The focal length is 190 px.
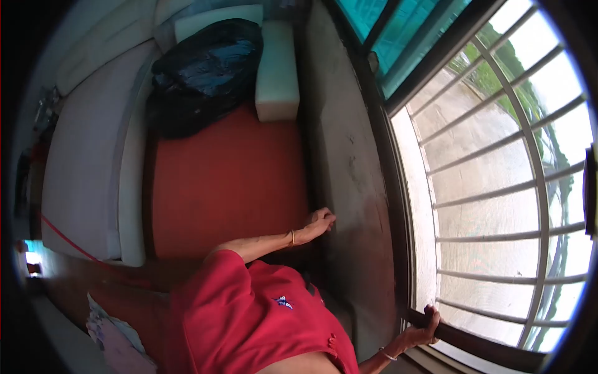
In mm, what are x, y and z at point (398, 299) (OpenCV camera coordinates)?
(260, 303, 428)

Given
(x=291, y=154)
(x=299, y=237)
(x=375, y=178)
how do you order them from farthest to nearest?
(x=291, y=154)
(x=375, y=178)
(x=299, y=237)

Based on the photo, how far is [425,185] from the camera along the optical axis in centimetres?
56.5

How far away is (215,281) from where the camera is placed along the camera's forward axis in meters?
0.22

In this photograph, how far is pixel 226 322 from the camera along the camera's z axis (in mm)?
152

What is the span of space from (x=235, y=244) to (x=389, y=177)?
16.22 inches

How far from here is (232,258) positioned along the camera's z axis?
30.5 centimetres

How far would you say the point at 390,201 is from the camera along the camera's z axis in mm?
480

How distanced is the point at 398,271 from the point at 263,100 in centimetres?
87.9

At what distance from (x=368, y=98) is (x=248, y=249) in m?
0.54

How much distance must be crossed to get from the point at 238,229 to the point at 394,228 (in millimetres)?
700

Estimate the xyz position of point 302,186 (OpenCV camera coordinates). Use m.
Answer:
(-0.013, -0.024, 1.036)

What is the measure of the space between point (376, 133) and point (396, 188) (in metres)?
0.18

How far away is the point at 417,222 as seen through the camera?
517mm

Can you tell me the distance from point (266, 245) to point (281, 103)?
699 mm

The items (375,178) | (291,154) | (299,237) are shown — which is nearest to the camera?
(299,237)

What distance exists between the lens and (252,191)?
0.96 meters

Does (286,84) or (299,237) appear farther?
(286,84)

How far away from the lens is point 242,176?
0.97 meters

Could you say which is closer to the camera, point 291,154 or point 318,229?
point 318,229

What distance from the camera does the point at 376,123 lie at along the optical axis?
0.51 m

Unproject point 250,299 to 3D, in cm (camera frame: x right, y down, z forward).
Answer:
(-7.2, 14.3, 21.7)

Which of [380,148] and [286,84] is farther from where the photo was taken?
[286,84]
